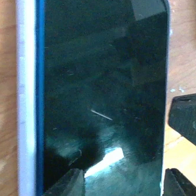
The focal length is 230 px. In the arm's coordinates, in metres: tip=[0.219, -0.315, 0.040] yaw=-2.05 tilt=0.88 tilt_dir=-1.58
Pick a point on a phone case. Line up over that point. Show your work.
Phone case: at (26, 105)
Spot straight below the gripper: (96, 171)
Offset right in the picture ≈ -0.029 m
Offset up in the picture ≈ 0.034 m
Picture right, in the arm's axes = (cos(yaw), sin(yaw)) = (cos(-2.05), sin(-2.05)) = (-0.461, -0.887)
Picture up, in the arm's axes = (-sin(yaw), cos(yaw)) = (0.887, -0.461)
Move = offset right × picture right + offset up × picture up = -0.029 × (-0.461, -0.887) + 0.034 × (0.887, -0.461) = (0.044, 0.010) m
Target = tip + move = (0.219, -0.315) + (0.044, 0.010) = (0.263, -0.305) m
Length of the move = √(0.044² + 0.010²) = 0.045 m
Lined up before moving (within 0.02 m)? 0.045 ≥ 0.02, so no
